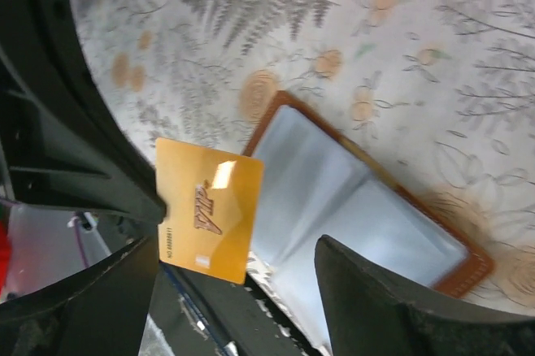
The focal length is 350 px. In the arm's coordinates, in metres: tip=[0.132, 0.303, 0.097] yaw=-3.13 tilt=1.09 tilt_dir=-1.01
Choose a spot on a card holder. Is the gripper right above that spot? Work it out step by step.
Card holder: pixel (352, 195)
Spot straight below the gripper: (342, 227)
Gap right in the picture ≈ 0.011 m
Gap up in the picture ≈ 0.019 m
Picture right, in the arm's axes = (cos(yaw), sin(yaw)) = (cos(-3.13), sin(-3.13)) = (-1.000, -0.012)
Picture up, in the arm's axes = (-sin(yaw), cos(yaw)) = (0.012, -1.000)
Move = gap right · picture right + gap up · picture up = 0.011 · (-1.000, -0.012) + 0.019 · (0.012, -1.000) = (-0.011, -0.019) m
Goal = tip + move = (0.132, 0.303) + (-0.011, -0.019) = (0.121, 0.284) m
Distance to move = √((-0.011)² + (-0.019)²) = 0.022 m
Lined up (within 0.02 m)? 0.022 ≥ 0.02, so no
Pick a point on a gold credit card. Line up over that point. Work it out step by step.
Gold credit card: pixel (210, 210)
Spot straight below the gripper: (342, 227)
Gap right in the picture ≈ -0.034 m
Gap up in the picture ≈ 0.011 m
Picture right, in the arm's axes = (cos(yaw), sin(yaw)) = (cos(-3.13), sin(-3.13)) = (-1.000, -0.012)
Picture up, in the arm's axes = (-sin(yaw), cos(yaw)) = (0.012, -1.000)
Move = gap right · picture right + gap up · picture up = -0.034 · (-1.000, -0.012) + 0.011 · (0.012, -1.000) = (0.034, -0.011) m
Goal = tip + move = (0.132, 0.303) + (0.034, -0.011) = (0.166, 0.292) m
Distance to move = √(0.034² + (-0.011)²) = 0.036 m
Lined up to begin with (within 0.02 m)? 0.036 ≥ 0.02, so no
